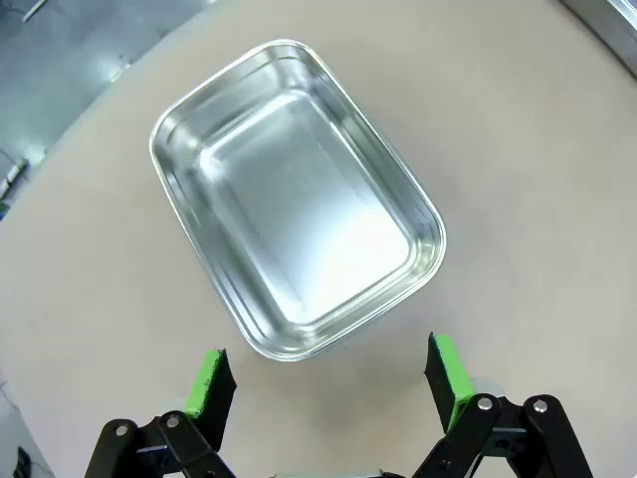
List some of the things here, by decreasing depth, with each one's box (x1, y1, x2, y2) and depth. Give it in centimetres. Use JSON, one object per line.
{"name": "metal object", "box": [0, 159, 29, 199], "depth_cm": 145.3}
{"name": "silver metal tray", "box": [150, 40, 446, 360], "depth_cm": 25.6}
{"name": "metal object", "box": [478, 397, 493, 410], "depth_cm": 9.0}
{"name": "metal object", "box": [533, 399, 547, 413], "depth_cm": 8.3}

